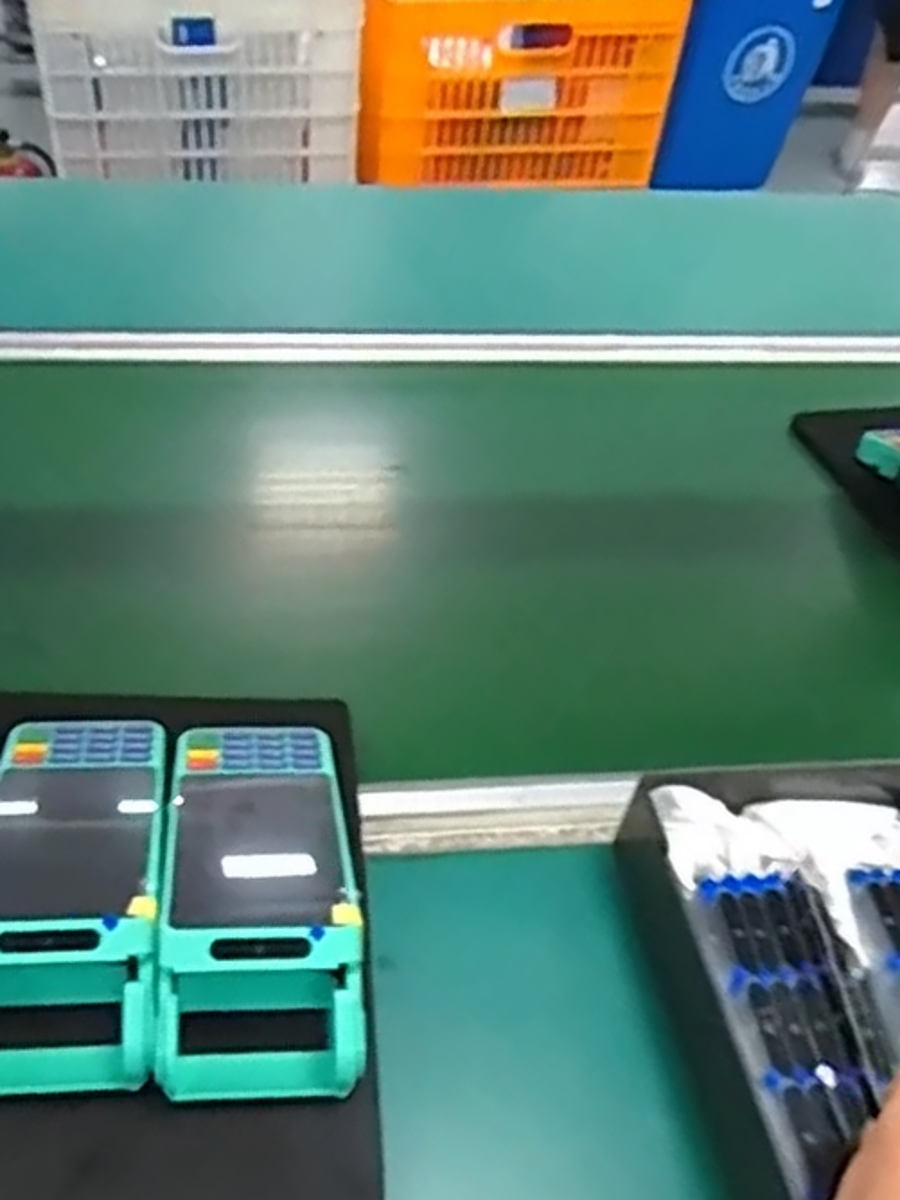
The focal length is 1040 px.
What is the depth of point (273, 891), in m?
0.40
